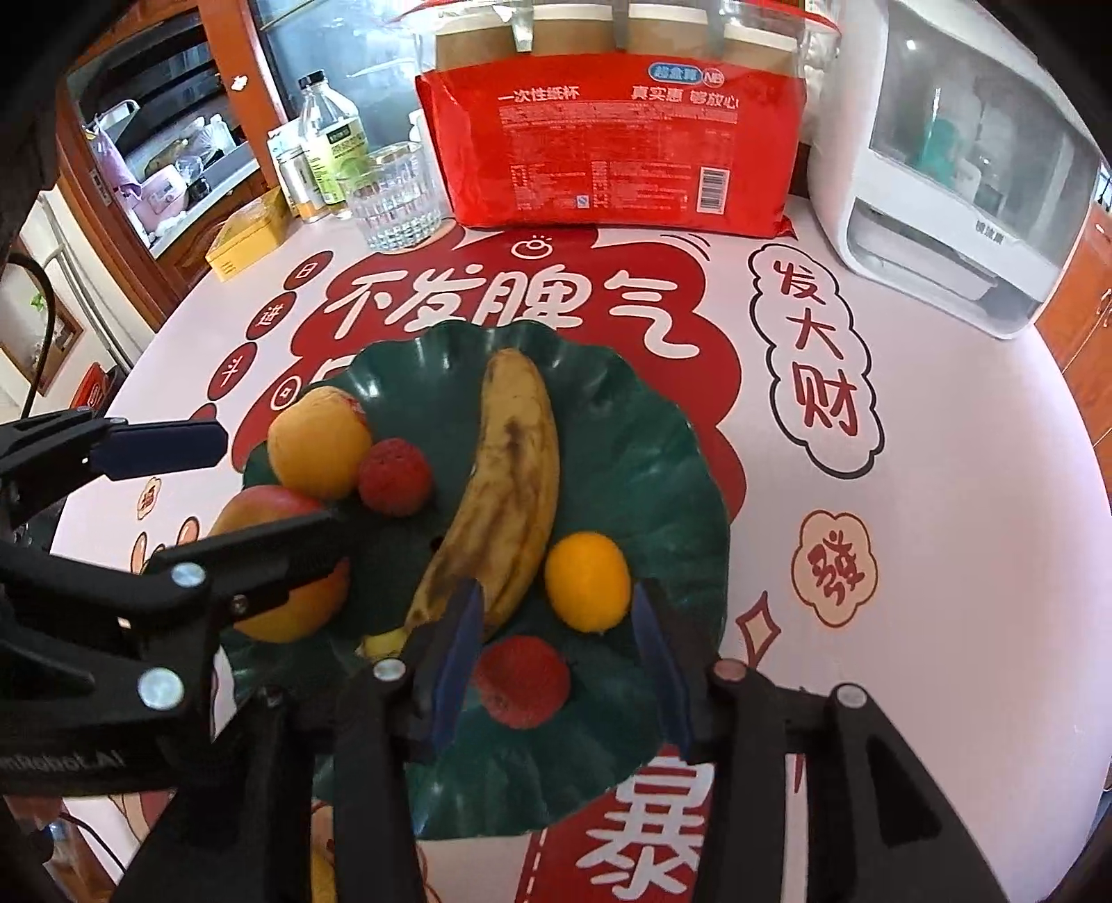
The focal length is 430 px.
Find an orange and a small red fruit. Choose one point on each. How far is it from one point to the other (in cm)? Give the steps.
Orange: at (589, 584), depth ≈ 14.3 cm
Small red fruit: at (395, 478), depth ≈ 17.0 cm
Gap across the image ≈ 8.7 cm
Depth gap = 17.0 − 14.3 = 2.7 cm
Distance = √(gap across the image² + depth gap²) = √(8.7² + 2.7²) = 9.1 cm
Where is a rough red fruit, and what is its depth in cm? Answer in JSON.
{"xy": [522, 678], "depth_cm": 12.7}
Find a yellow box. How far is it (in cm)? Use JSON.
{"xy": [256, 227], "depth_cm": 35.0}
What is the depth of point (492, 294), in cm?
26.9
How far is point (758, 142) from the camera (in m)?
0.205
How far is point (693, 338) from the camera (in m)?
0.233
